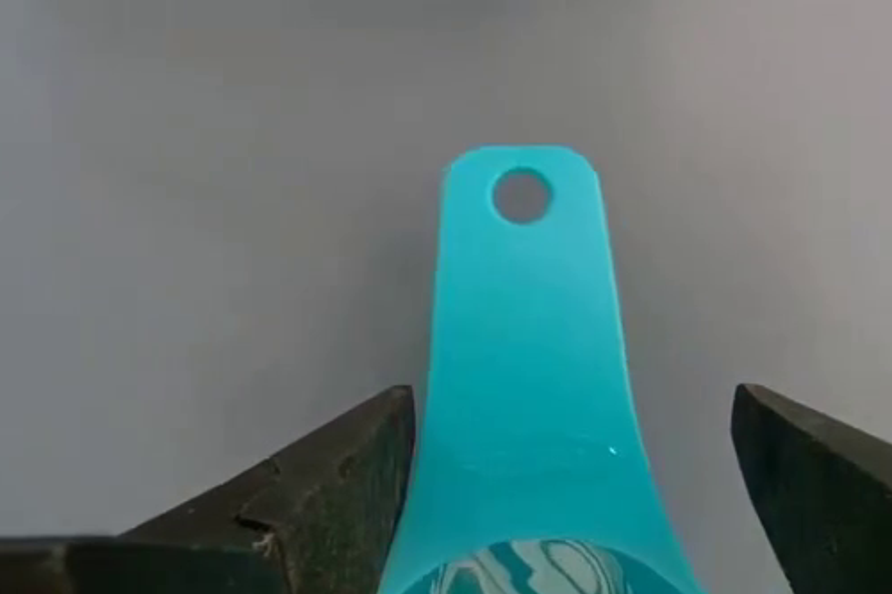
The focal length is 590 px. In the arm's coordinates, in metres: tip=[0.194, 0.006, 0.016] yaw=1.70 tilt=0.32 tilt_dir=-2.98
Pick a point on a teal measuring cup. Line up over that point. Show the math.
Teal measuring cup: pixel (539, 553)
Spot straight below the gripper: (587, 421)
Offset right in the image ≈ -0.009 m
Offset up in the image ≈ -0.024 m
Image right, in the arm's axes = (cos(yaw), sin(yaw)) = (cos(1.70), sin(1.70)) = (-0.129, 0.992)
Image up, in the arm's axes = (-sin(yaw), cos(yaw)) = (-0.992, -0.129)
Move = offset right · image right + offset up · image up = -0.009 · (-0.129, 0.992) + (-0.024) · (-0.992, -0.129) = (0.025, -0.006) m
Target = tip + move = (0.194, 0.006) + (0.025, -0.006) = (0.219, 0.000) m
Distance to move = √(0.025² + (-0.006)²) = 0.026 m
Already lined up (within 0.02 m)? 0.026 ≥ 0.02, so no
